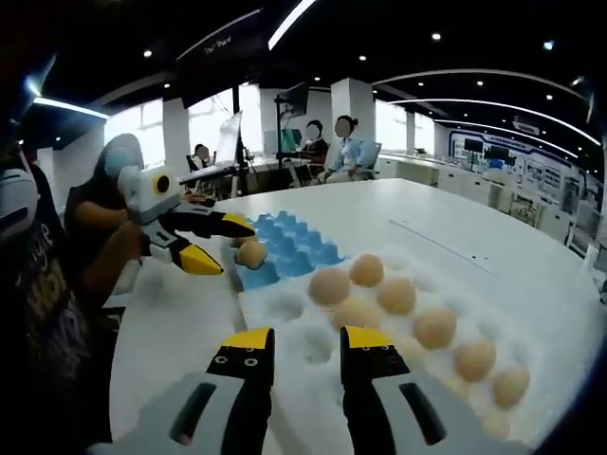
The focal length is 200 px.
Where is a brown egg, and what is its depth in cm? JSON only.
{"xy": [365, 272], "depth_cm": 21.1}
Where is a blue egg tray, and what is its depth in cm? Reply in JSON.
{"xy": [298, 251], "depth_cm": 27.7}
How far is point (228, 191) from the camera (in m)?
2.315
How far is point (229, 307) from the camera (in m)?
0.224
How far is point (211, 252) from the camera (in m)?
0.351
